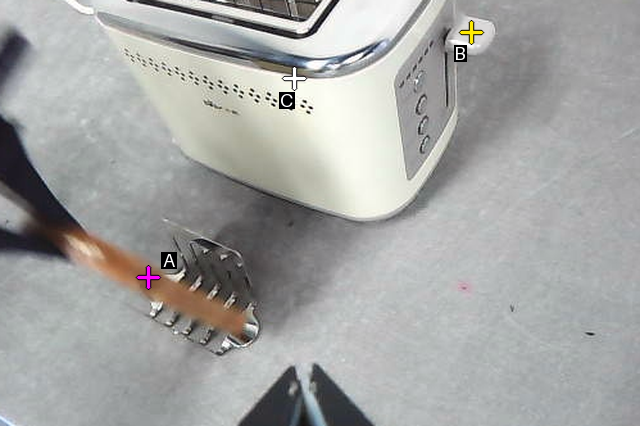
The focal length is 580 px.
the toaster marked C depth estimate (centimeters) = 34.6
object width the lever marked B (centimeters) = 2.8
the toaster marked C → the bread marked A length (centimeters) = 14.8
